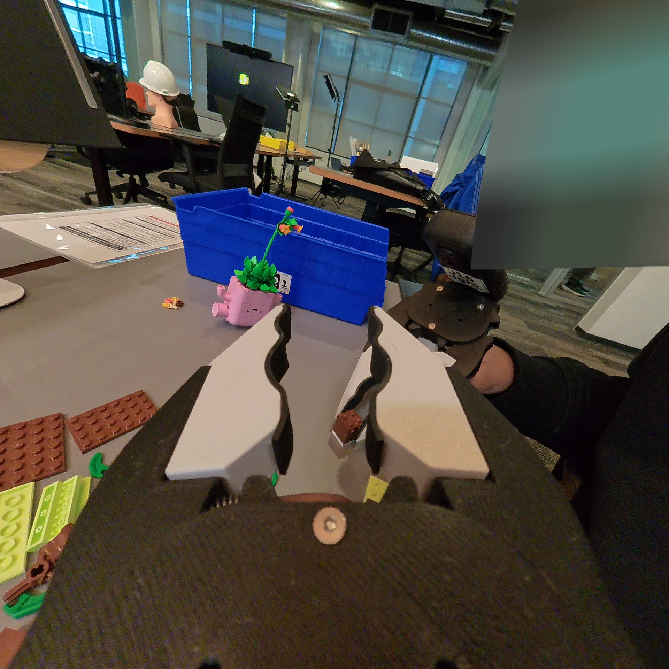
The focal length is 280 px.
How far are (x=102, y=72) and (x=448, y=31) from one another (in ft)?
16.78

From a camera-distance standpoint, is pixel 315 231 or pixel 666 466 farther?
pixel 315 231

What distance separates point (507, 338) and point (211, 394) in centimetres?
247.6

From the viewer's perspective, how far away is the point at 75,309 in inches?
11.56

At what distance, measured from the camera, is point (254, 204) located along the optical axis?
53.0cm

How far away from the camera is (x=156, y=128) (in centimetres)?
191.2

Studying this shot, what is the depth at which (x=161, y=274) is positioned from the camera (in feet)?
1.29

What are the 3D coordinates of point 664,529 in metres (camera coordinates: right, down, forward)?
(0.202, 0.120, 0.172)

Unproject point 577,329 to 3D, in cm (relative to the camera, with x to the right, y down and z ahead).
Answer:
(233.3, -4.9, 269.4)

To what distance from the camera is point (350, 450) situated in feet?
0.75

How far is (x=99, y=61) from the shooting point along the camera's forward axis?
66.19 inches

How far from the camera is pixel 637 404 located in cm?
22.9

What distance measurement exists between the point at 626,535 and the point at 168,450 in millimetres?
283

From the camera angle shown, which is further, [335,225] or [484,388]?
[335,225]

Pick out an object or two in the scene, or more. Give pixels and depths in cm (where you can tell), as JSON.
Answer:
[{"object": "blue bin", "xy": [289, 253], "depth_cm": 35.8}, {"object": "flower stalk", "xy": [270, 245]}]

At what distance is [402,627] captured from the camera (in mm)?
40

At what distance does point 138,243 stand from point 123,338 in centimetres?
25.6

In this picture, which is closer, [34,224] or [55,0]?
[55,0]
